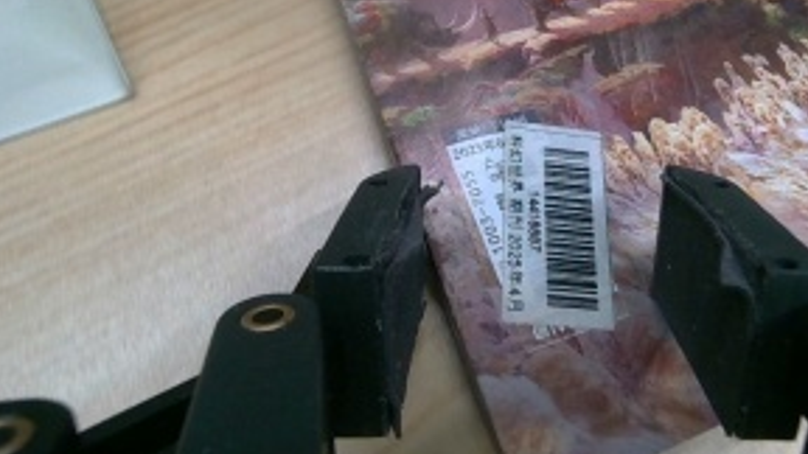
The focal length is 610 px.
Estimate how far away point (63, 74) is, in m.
0.117
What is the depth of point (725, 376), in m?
0.075
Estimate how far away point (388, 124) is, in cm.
10.5
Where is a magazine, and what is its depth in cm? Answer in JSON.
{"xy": [638, 7], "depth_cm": 13.0}
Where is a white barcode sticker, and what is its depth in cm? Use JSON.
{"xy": [554, 194], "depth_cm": 10.0}
